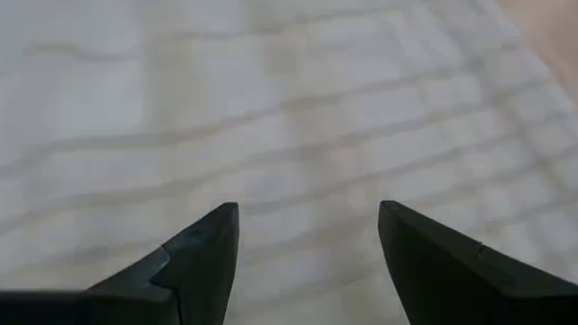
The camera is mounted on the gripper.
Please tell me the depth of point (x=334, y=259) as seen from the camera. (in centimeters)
About 14.1 centimeters from the camera.

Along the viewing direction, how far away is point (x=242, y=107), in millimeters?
The camera is 170 millimeters from point (x=242, y=107).

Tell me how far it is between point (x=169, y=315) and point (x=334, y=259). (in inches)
approx 3.8 inches

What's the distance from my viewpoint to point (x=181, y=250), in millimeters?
71 millimeters, roughly.

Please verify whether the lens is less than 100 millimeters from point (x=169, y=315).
yep

